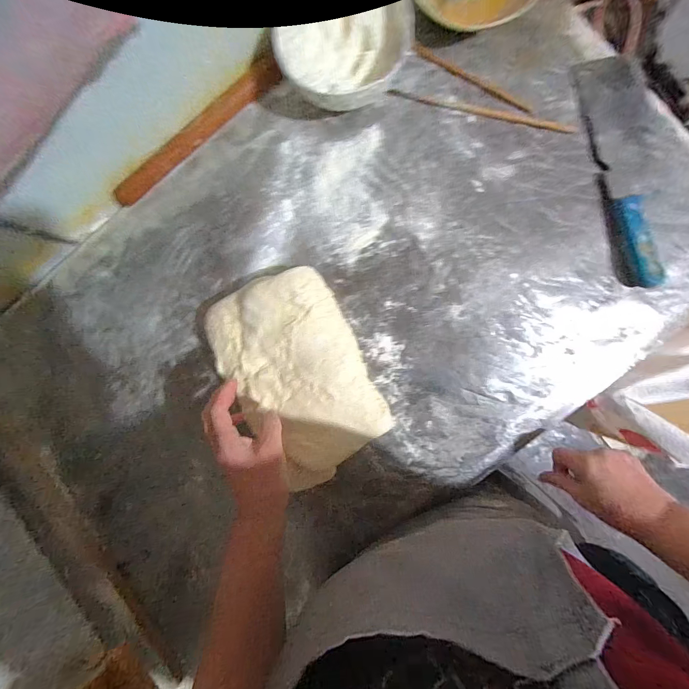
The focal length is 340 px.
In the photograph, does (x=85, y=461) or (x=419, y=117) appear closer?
(x=419, y=117)

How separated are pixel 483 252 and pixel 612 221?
15.2 cm

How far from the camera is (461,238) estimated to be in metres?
0.438

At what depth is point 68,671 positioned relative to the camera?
15.35 inches

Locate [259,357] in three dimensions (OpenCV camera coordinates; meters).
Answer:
(-0.104, 0.016, 0.416)

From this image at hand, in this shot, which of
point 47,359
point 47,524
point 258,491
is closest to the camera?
point 258,491

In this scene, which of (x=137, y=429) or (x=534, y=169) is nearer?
(x=534, y=169)

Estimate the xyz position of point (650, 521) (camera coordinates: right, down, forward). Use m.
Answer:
(0.295, 0.170, 0.326)

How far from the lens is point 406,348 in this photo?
0.447 metres

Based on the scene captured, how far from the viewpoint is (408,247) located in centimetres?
44.5

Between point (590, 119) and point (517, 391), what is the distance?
1.146ft

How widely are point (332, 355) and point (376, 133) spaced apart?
297 millimetres

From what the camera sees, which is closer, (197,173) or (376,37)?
(376,37)

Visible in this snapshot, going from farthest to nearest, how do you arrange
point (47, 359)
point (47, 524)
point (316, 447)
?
point (47, 359) → point (47, 524) → point (316, 447)

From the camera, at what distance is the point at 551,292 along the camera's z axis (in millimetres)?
429

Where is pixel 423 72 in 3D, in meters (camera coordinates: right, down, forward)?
(0.100, -0.345, 0.430)

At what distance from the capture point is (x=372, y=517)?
1.453 feet

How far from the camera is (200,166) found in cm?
46.2

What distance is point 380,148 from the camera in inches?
17.45

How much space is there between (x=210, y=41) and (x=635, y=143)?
1.735 feet

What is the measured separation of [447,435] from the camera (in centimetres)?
44.1

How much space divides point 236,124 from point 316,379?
36.3cm

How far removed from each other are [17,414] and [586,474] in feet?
2.403
